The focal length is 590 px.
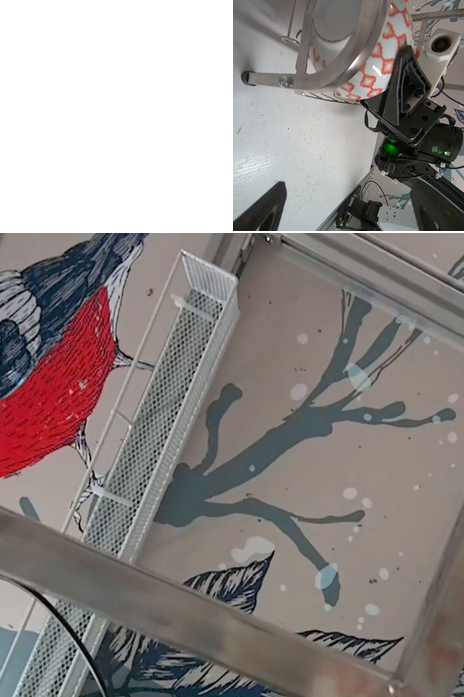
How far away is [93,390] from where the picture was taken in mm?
664

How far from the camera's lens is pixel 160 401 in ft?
2.020

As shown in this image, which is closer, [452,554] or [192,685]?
[452,554]

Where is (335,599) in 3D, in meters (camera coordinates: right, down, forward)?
(0.112, 0.135, 0.614)

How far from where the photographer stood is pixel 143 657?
0.626 metres

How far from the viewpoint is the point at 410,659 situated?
0.130 m

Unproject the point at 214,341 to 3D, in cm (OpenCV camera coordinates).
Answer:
(-1.0, -10.3, 59.6)

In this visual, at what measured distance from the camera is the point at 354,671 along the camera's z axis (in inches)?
5.10

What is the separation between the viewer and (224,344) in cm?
61.6

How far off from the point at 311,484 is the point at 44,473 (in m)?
0.269

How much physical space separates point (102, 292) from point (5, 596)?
30.3 centimetres

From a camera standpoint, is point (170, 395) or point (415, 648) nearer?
point (415, 648)

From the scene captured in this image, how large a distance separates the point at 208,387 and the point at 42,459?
0.179 metres

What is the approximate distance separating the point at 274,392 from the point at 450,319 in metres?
0.198

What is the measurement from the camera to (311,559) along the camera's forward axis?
0.623m

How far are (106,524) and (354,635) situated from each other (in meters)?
0.269

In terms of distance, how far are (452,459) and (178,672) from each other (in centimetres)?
36.2

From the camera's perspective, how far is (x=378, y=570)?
61.4 cm

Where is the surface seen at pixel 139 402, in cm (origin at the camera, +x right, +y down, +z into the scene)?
(-8.6, -5.4, 65.9)

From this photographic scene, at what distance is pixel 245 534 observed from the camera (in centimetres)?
63.3
